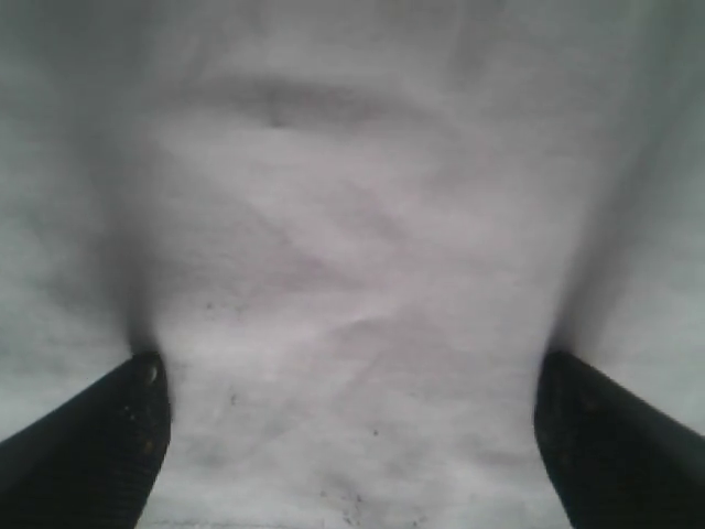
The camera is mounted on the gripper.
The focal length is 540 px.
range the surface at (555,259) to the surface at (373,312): 4 centimetres
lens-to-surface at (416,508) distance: 13 centimetres
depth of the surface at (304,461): 13 centimetres
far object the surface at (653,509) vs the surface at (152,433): the surface at (152,433)
